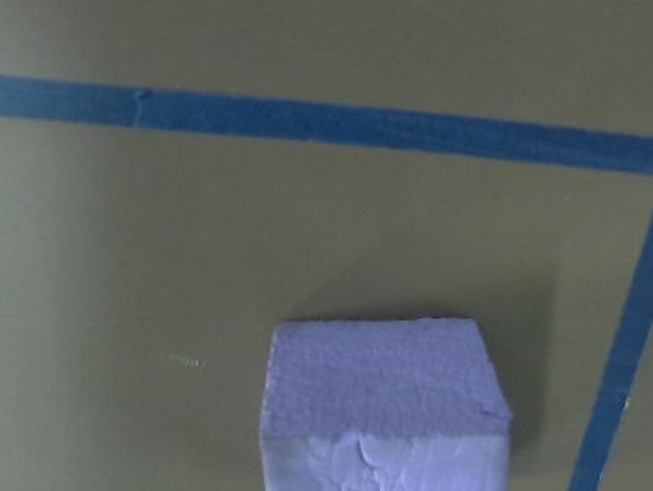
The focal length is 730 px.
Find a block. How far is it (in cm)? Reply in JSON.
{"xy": [385, 419], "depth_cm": 16.6}
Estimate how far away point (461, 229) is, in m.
0.20
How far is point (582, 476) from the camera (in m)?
0.24
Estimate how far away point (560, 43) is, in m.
0.18
